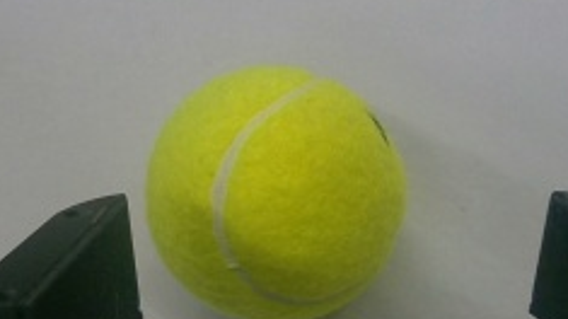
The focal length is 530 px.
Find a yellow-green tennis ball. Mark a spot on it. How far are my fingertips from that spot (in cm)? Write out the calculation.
Where the fingertips would meet: at (340, 264), depth ≈ 11.2 cm
Yellow-green tennis ball: at (276, 180), depth ≈ 10.6 cm
Ahead = object depth - fingertip depth = 10.6 - 11.2 = -0.6 cm
Right of the fingertips ≈ -1.3 cm
Down from the fingertips ≈ -1.7 cm
Straight-line distance = sqrt(ahead^2 + right^2 + down^2) = sqrt((-0.6)^2 + (-1.3)^2 + (-1.7)^2) = 2.2 cm
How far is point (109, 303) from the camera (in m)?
0.088
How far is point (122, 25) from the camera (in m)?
0.231
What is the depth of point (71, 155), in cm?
20.1
